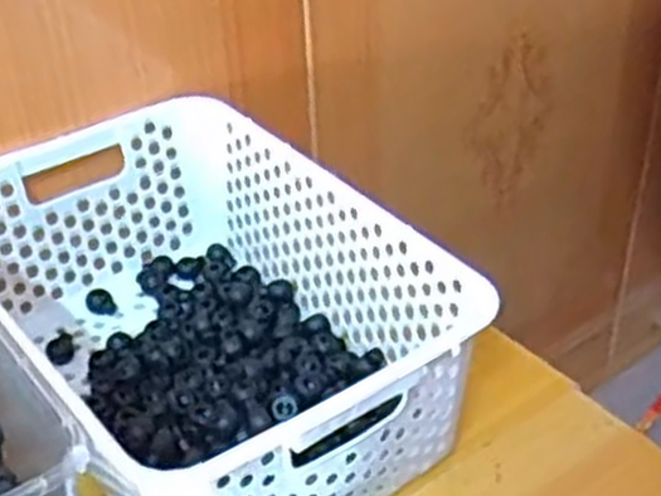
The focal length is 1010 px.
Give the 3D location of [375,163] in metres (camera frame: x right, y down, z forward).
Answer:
(0.037, -0.069, 0.828)

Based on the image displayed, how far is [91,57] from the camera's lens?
64.1 cm

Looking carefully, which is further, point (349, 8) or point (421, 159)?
point (421, 159)

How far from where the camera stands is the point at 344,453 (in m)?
0.484

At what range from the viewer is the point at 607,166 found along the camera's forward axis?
1042 millimetres

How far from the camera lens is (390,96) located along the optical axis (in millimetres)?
811

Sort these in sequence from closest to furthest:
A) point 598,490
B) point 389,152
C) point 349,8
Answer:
point 598,490 < point 349,8 < point 389,152

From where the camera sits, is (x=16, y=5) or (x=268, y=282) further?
(x=268, y=282)

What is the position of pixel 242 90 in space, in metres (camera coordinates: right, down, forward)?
(-0.062, -0.111, 0.722)

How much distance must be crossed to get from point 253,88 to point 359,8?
0.101 m

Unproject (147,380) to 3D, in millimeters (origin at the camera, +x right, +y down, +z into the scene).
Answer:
(-108, 79, 602)

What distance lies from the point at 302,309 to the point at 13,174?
0.197 m

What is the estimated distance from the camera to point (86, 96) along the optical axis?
2.136 ft

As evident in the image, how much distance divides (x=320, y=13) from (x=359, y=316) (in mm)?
246

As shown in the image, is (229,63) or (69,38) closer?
(69,38)

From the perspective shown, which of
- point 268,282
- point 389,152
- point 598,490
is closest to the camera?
point 598,490

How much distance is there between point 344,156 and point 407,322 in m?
0.261

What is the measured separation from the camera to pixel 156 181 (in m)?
0.690

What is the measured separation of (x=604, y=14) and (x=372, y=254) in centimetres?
46.2

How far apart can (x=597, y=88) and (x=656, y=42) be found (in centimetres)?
8.7

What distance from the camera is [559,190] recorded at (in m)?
1.013

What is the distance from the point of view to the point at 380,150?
82.7 cm

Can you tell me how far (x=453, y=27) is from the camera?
813 millimetres
